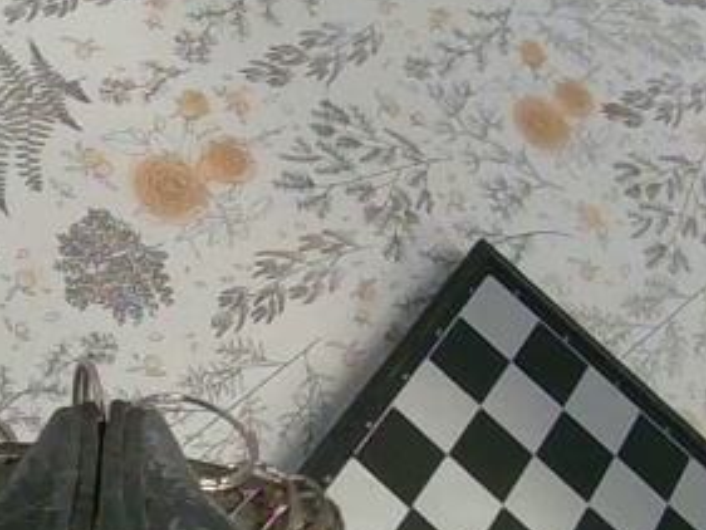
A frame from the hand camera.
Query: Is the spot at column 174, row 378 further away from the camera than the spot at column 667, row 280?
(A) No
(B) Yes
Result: A
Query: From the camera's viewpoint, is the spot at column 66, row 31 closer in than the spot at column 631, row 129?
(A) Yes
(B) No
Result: A
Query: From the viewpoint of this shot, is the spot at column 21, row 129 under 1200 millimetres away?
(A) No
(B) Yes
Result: B
